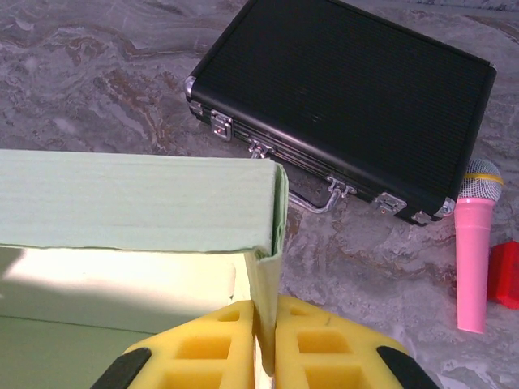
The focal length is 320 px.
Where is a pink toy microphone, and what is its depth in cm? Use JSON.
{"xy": [470, 259], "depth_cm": 31.4}
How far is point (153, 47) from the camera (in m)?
0.425
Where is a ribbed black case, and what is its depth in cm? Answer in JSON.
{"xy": [349, 89], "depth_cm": 33.2}
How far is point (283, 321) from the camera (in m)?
0.075
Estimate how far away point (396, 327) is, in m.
0.312
